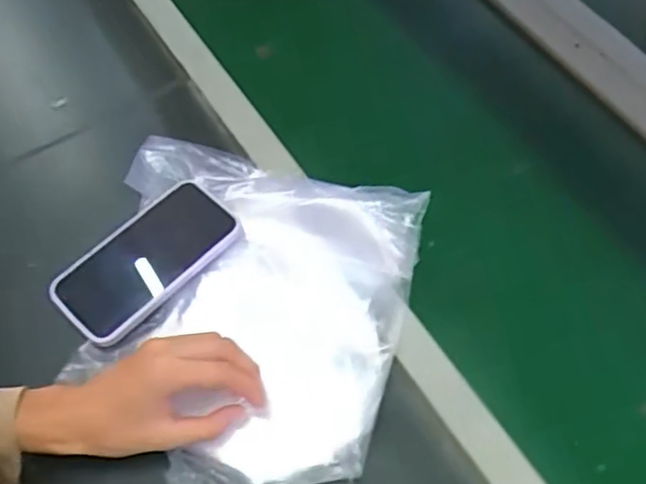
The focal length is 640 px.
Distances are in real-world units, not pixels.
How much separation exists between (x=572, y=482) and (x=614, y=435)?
0.155 feet

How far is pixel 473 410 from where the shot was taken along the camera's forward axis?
46.3 cm

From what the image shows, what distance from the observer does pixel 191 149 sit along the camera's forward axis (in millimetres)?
573

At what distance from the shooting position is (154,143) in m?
0.567

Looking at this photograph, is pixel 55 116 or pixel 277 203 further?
pixel 55 116

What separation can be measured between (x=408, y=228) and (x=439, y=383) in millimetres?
122

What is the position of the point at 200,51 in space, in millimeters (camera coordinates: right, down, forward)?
(-121, -189, 649)

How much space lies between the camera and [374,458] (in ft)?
1.485

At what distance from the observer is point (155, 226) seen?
547mm

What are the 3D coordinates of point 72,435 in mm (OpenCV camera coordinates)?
(-164, 128, 431)

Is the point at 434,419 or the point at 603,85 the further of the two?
the point at 603,85

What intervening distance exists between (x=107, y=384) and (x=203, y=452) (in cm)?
8.2

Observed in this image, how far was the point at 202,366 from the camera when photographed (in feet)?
1.436

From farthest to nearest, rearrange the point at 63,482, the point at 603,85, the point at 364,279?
the point at 603,85
the point at 364,279
the point at 63,482

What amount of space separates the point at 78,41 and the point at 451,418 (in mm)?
559

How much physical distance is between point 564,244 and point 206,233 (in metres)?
0.318

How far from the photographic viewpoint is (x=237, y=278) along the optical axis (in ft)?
1.743

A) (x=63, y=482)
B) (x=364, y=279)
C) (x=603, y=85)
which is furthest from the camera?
(x=603, y=85)

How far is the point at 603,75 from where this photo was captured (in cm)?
68.3

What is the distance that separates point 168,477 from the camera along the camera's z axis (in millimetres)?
445

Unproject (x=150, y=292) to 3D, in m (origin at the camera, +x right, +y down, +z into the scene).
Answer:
(-0.137, 0.040, 0.522)

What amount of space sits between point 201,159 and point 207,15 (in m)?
0.204

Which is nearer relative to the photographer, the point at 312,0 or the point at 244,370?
the point at 244,370
